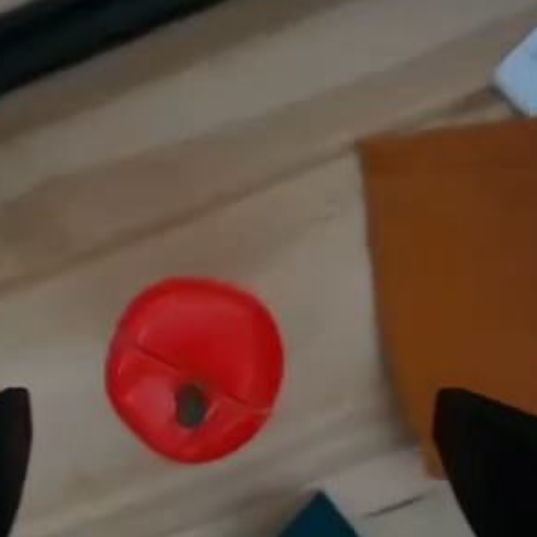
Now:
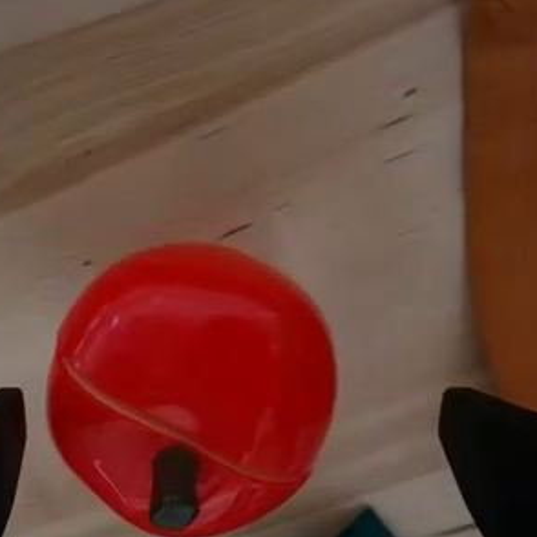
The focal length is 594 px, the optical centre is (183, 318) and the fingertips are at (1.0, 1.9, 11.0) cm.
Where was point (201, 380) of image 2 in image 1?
[206, 347]
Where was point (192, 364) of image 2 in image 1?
[201, 337]
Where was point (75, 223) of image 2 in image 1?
[119, 275]
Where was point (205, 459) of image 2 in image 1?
[208, 394]
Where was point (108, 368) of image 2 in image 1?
[152, 340]
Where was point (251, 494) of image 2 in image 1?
[238, 417]
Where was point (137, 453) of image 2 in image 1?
[168, 395]
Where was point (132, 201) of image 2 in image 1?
[156, 262]
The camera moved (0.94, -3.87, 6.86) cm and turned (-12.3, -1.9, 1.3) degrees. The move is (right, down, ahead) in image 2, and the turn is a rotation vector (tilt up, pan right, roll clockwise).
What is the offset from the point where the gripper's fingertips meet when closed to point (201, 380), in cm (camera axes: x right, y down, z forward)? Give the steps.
Same point in image 1: (206, 347)
Lens distortion: small
Without the rotation = (206, 347) rotated by (12.3, 1.9, -1.3) degrees = (225, 218)
Parallax in y = 218 - 380 = -162 px
Pixels from centre = 218 - 318 = -100 px
Depth = (focal length * move down - pixels from centre * move ahead) / parallax = (594 * (-3.87) - (-100) * 6.86) / (-162) = (-2298.78 - (-686)) / (-162) = -1612.78 / (-162) = 10.0 cm
Right of the camera = (x - centre x) * depth / focal length = (201 - 183) * 10.0 / 594 = 0.3 cm
Down from the camera = (y - centre y) * depth / focal length = (380 - 318) * 10.0 / 594 = 1.0 cm
Offset = (right, down, depth) - fingertips = (0.3, 1.0, 10.0) - (1.0, 1.9, 11.0) = (-0.7, -0.9, -1.0) cm
Between the fingers? maybe
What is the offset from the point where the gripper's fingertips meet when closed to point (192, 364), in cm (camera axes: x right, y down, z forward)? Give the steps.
Same point in image 1: (201, 337)
Lens distortion: small
Without the rotation = (201, 337) rotated by (12.3, 1.9, -1.3) degrees = (220, 208)
Parallax in y = 208 - 364 = -156 px
Pixels from centre = 208 - 318 = -110 px
Depth = (focal length * move down - pixels from centre * move ahead) / parallax = (594 * (-3.87) - (-110) * 6.86) / (-156) = (-2298.78 - (-754.6)) / (-156) = -1544.18 / (-156) = 9.9 cm
Right of the camera = (x - centre x) * depth / focal length = (192 - 183) * 9.9 / 594 = 0.2 cm
Down from the camera = (y - centre y) * depth / focal length = (364 - 318) * 9.9 / 594 = 0.8 cm
Offset = (right, down, depth) - fingertips = (0.2, 0.8, 9.9) - (1.0, 1.9, 11.0) = (-0.8, -1.1, -1.1) cm
Between the fingers? maybe
